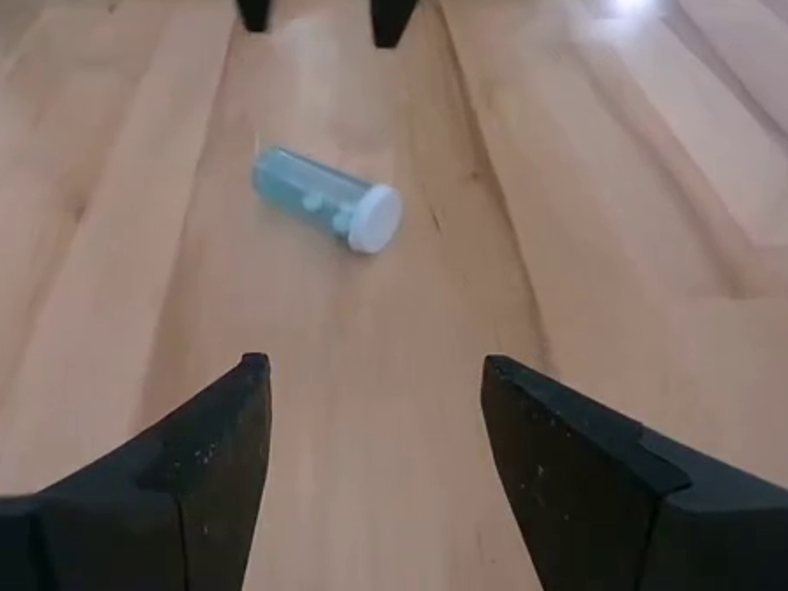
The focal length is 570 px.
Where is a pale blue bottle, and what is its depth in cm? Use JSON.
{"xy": [353, 206], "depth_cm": 21.5}
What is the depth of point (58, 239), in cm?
23.9
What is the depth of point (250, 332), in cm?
20.4
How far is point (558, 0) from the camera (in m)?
0.379
